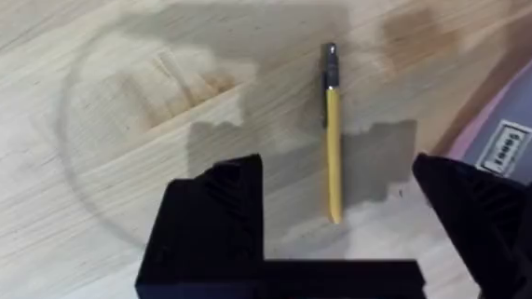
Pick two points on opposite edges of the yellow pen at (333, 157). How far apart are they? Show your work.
Physical span ≈ 14.5 cm
Edges: (329, 44), (336, 222)
Apparent span = √((336 − 329)² + (222 − 44)²) = 178 px
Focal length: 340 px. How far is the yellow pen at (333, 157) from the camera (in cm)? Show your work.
Distance from the camera = focal length × physical span ÷ apparent span = 340 × 14.5 ÷ 178 = 27.7 cm
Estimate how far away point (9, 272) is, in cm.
27.0
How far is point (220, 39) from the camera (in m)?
0.251
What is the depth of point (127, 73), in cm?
24.8
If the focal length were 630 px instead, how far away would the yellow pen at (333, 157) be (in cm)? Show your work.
Distance from the camera = focal length × physical span ÷ apparent span = 630 × 14.5 ÷ 178 = 51.3 cm
